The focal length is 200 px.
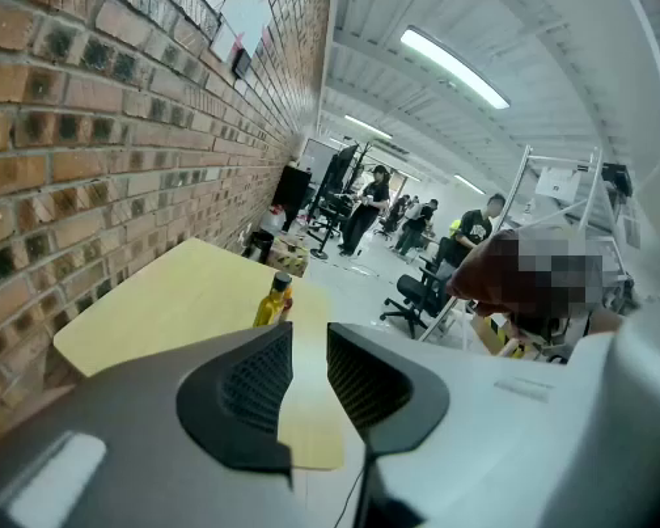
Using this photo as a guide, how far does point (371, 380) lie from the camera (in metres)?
0.081

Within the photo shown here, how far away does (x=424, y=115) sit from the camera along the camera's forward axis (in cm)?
282.0

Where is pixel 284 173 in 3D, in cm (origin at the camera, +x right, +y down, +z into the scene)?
(-62.0, -125.4, 250.9)

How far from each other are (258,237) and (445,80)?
3014 mm

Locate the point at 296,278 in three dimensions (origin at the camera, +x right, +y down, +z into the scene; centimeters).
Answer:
(-13.2, 5.9, 78.9)

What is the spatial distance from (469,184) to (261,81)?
5.034 meters

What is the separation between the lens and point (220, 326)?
0.446 metres

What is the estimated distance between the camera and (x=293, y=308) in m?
0.634

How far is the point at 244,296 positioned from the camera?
1.883 feet

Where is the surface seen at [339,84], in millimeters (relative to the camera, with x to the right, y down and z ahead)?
(264, -3219, 2712)

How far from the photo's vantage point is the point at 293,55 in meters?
0.790

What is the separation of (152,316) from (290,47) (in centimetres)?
135.8

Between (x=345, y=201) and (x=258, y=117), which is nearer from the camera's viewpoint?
(x=258, y=117)

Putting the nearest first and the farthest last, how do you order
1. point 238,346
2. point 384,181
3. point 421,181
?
point 238,346, point 384,181, point 421,181

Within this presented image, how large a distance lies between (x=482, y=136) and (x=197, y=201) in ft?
13.789

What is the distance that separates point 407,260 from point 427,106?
10.731 ft

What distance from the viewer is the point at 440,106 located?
234.1 centimetres

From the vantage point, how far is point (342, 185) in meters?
2.916

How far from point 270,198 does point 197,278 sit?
82.60 inches

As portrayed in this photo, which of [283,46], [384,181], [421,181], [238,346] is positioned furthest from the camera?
[421,181]

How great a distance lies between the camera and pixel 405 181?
4.148 m

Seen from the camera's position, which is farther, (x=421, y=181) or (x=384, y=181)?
(x=421, y=181)
